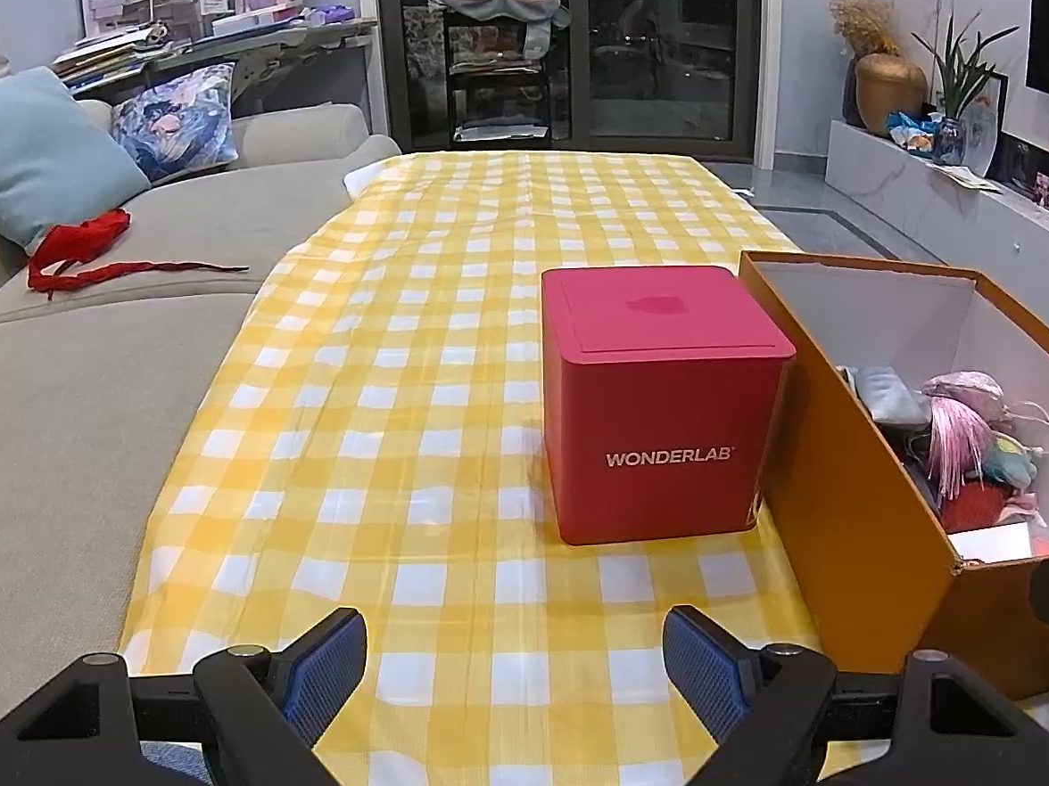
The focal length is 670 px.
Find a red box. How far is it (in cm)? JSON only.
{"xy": [662, 363], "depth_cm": 29.4}
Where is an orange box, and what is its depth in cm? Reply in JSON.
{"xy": [885, 584], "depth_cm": 23.5}
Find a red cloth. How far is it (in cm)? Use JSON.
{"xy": [67, 246], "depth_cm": 76.4}
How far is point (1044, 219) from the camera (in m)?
1.33
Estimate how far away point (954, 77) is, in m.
1.61
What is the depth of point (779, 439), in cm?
35.2
